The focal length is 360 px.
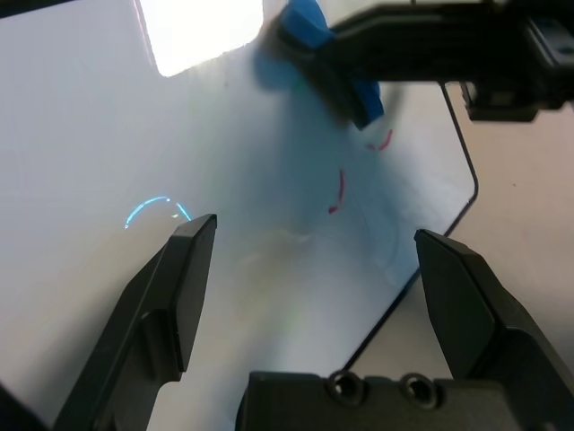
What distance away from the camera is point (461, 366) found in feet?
0.30

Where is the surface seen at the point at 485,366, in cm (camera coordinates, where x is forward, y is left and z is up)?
(8.6, -4.8, -3.6)

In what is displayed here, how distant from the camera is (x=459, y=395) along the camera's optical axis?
0.199 ft

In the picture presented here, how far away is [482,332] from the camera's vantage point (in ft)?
0.28

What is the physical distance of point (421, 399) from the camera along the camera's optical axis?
0.06 meters

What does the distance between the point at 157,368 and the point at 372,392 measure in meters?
0.05

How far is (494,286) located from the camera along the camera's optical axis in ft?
0.29

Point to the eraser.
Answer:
[368,99]

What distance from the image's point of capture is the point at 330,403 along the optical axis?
0.191 feet

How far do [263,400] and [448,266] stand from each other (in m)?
0.07

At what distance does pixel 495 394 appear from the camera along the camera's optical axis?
0.06 m

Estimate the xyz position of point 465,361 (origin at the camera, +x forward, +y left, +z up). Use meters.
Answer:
(0.090, -0.046, -0.037)

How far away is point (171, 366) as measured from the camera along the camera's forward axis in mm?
85
